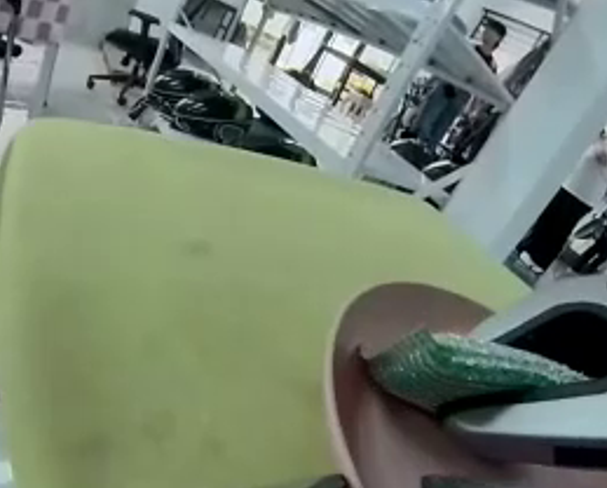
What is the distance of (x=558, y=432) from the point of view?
97 millimetres

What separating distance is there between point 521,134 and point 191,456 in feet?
3.931

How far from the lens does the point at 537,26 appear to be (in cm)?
548.2

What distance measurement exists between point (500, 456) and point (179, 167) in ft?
1.067

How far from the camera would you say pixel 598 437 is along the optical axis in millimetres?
85

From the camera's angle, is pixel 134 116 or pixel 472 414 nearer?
pixel 472 414

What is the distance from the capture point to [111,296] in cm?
16.6

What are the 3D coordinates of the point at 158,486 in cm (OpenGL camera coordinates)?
(-5.3, -7.9, -10.3)

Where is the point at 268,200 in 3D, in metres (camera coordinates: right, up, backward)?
(-0.034, 0.042, -0.349)

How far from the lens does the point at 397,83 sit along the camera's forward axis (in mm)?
803

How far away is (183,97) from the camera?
6.583 feet

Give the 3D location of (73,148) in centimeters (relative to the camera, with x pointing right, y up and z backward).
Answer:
(-18.3, 7.9, -27.2)

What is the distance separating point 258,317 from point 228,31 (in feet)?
19.749

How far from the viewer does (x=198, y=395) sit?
0.465ft

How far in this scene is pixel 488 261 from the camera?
21.34 inches

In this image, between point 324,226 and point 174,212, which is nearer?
point 174,212

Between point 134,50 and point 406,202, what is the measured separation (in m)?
2.790

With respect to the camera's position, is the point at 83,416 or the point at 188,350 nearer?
the point at 83,416

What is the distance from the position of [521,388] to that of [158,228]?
0.741 feet

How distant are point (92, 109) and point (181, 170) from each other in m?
2.535

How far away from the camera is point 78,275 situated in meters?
0.168

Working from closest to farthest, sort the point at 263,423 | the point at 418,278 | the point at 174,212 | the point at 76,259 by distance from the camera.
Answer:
the point at 263,423 < the point at 76,259 < the point at 174,212 < the point at 418,278

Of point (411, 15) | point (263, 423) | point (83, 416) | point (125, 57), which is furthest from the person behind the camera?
point (125, 57)
